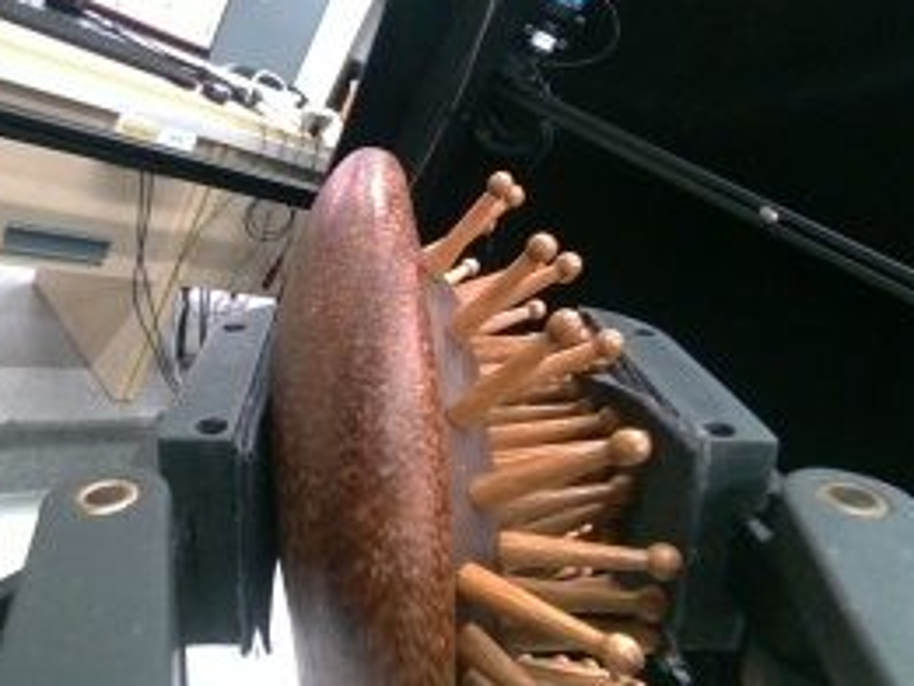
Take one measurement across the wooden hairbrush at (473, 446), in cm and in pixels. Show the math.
Physical span ≈ 4.2 cm
Opposite edges: (275, 449), (650, 444)
Apparent span = sqrt((650 - 275)^2 + (449 - 444)^2) = 375 px
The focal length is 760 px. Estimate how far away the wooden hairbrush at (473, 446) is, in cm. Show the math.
Depth = focal length * physical span / apparent span = 760 * 4.2 / 375 = 8.5 cm
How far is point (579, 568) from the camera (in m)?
0.084
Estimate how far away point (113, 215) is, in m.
1.530
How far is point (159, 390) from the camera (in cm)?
189.2
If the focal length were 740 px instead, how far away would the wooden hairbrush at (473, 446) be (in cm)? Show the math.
Depth = focal length * physical span / apparent span = 740 * 4.2 / 375 = 8.3 cm
